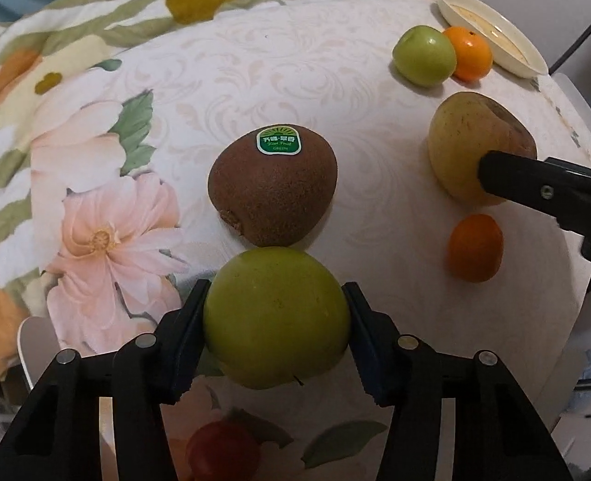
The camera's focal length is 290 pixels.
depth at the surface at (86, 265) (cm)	12.1
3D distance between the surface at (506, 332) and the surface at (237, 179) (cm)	18.4
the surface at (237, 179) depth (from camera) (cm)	10.8
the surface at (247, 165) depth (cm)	10.7
